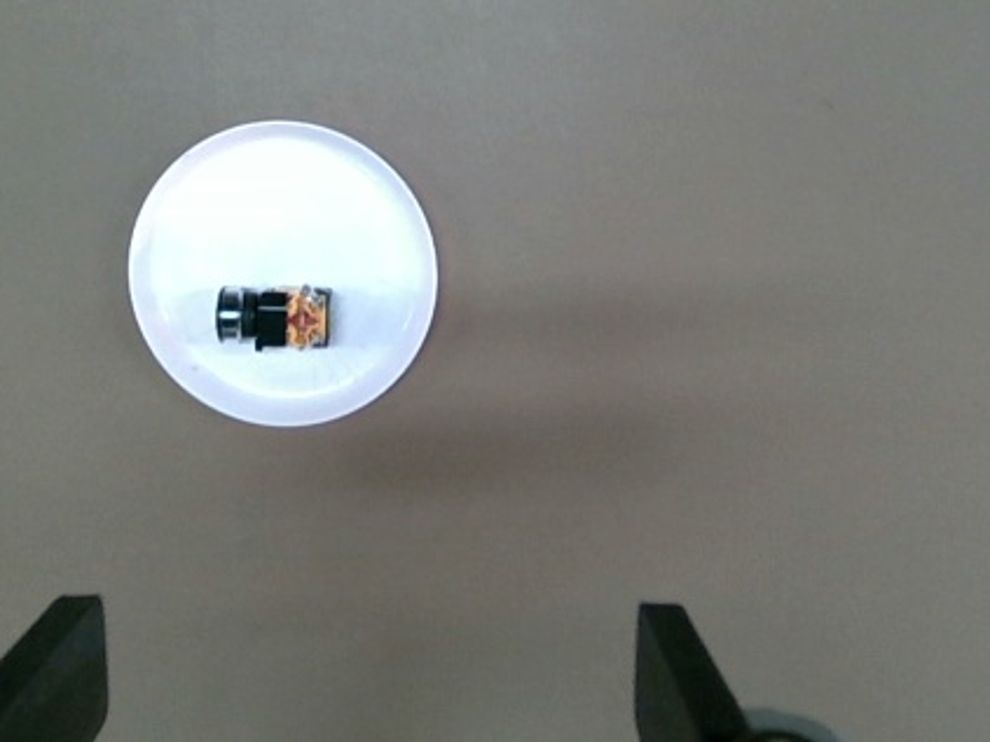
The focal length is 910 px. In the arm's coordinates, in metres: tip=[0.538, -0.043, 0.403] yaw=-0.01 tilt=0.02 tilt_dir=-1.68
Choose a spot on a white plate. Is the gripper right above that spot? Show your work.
White plate: at (270, 204)
Going straight down, the gripper lands at: (416, 307)
Gap right in the image ≈ -0.087 m
Gap up in the image ≈ 0.062 m
Image right, in the arm's axes = (cos(yaw), sin(yaw)) = (cos(-0.01), sin(-0.01)) = (1.000, -0.010)
Image up, in the arm's axes = (-sin(yaw), cos(yaw)) = (0.010, 1.000)
Move = gap right × image right + gap up × image up = -0.087 × (1.000, -0.010) + 0.062 × (0.010, 1.000) = (-0.086, 0.063) m
Goal = tip + move = (0.538, -0.043) + (-0.086, 0.063) = (0.452, 0.020) m
Distance to move = √((-0.086)² + 0.063²) = 0.107 m
Lined up (within 0.02 m)? 0.107 ≥ 0.02, so no
